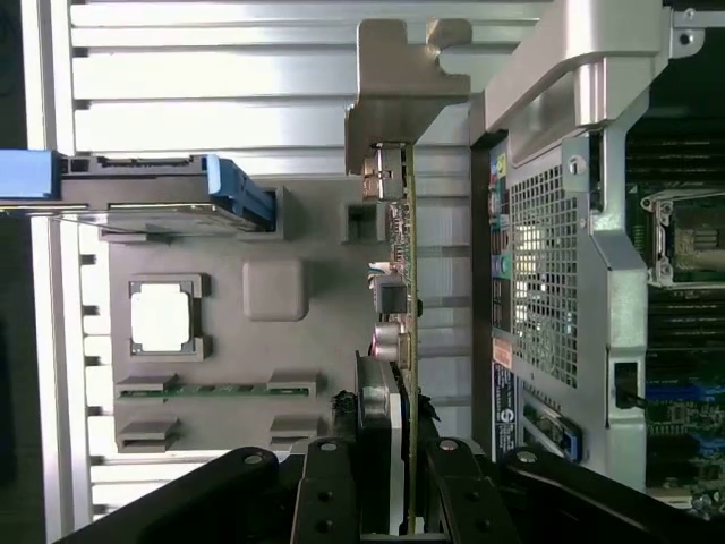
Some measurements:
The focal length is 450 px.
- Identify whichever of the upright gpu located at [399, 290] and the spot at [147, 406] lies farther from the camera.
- The spot at [147, 406].
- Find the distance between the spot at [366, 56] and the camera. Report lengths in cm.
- ~9.9 cm.
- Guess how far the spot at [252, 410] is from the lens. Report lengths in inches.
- ~13.5 in.
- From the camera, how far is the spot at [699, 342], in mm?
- ~337 mm.
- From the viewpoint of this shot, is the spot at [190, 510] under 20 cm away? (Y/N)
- Y.
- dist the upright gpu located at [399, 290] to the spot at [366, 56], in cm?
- ~6.4 cm.
